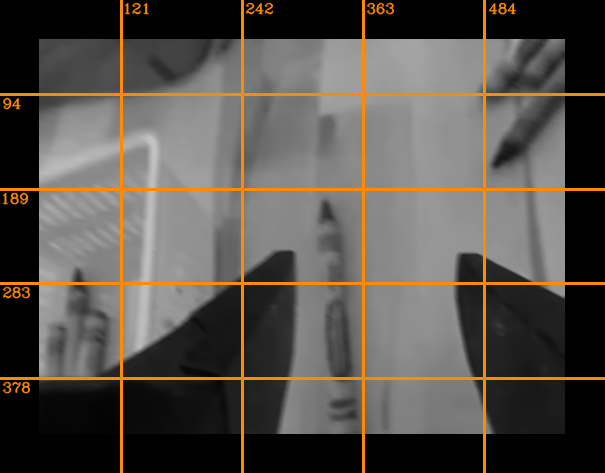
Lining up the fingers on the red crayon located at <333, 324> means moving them 0.4 inches to the left and 2.3 inches down.
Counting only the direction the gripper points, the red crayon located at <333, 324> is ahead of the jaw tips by 2.5 inches.
